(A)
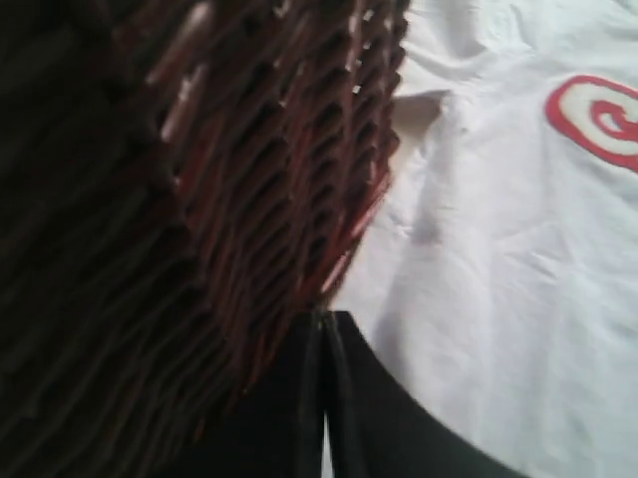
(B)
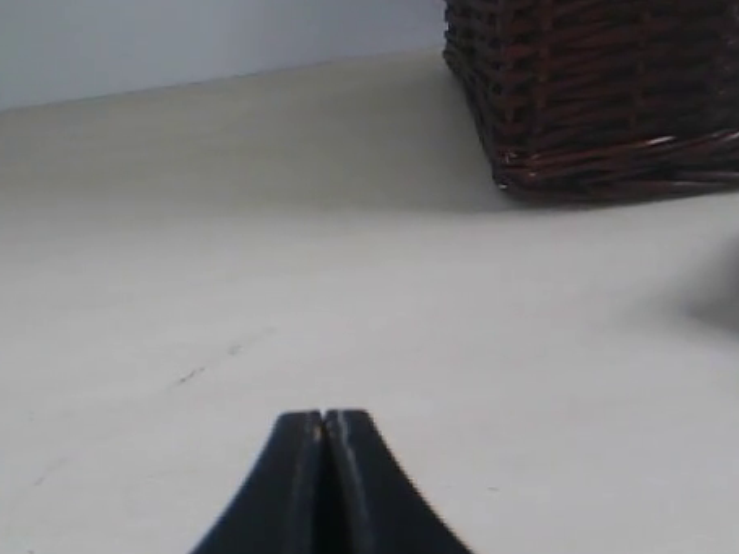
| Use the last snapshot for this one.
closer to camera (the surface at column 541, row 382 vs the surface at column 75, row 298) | surface at column 541, row 382 |
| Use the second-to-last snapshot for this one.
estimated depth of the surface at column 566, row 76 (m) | 0.36 |
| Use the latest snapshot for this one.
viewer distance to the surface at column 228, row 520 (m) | 0.09 |
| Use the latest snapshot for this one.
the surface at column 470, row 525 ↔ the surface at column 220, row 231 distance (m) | 0.24 |
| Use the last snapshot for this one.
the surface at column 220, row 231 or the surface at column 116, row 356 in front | surface at column 116, row 356 |
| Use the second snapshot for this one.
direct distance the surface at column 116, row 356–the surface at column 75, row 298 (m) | 0.06 |
